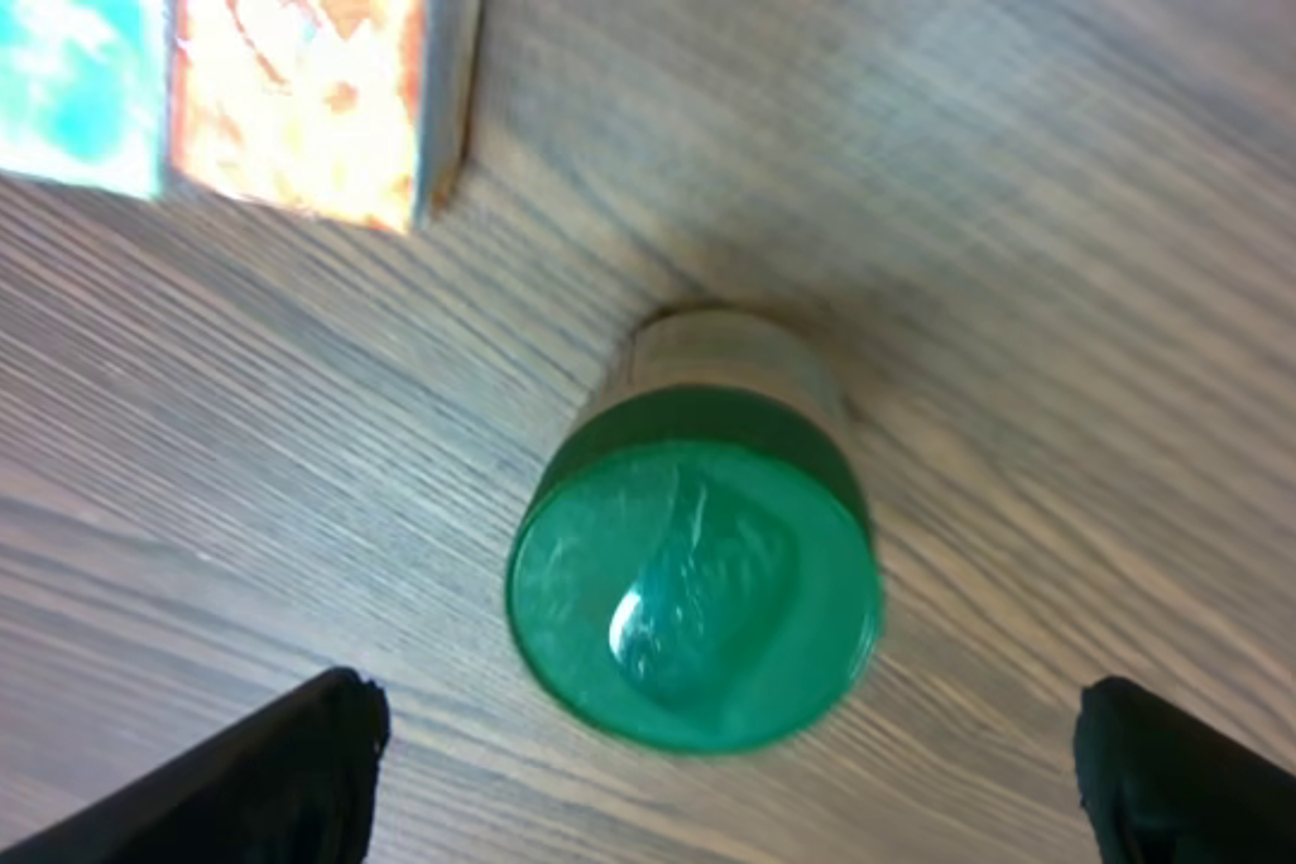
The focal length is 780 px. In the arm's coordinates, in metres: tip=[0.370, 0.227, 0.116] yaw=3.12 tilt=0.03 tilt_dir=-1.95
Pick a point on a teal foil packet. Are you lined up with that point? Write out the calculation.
Teal foil packet: pixel (73, 49)
Going straight down, the gripper lands at: (745, 550)
Error right in the picture ≈ -0.130 m
Error up in the picture ≈ 0.079 m
Picture right, in the arm's axes = (cos(yaw), sin(yaw)) = (cos(3.12), sin(3.12)) = (-1.000, 0.022)
Picture up, in the arm's axes = (-sin(yaw), cos(yaw)) = (-0.022, -1.000)
Move = error right × picture right + error up × picture up = -0.130 × (-1.000, 0.022) + 0.079 × (-0.022, -1.000) = (0.128, -0.082) m
Goal = tip + move = (0.370, 0.227) + (0.128, -0.082) = (0.498, 0.145) m
Distance to move = √(0.128² + (-0.082)²) = 0.152 m
Lined up (within 0.02 m)? 0.152 ≥ 0.02, so no
